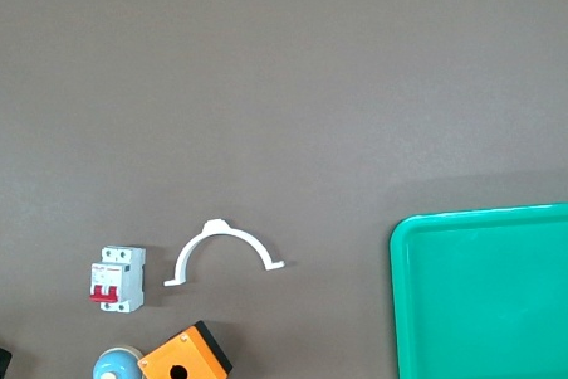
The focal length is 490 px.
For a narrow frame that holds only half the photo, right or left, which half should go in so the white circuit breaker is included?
left
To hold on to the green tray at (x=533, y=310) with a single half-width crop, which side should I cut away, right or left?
left
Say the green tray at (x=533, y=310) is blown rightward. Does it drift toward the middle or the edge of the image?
the edge
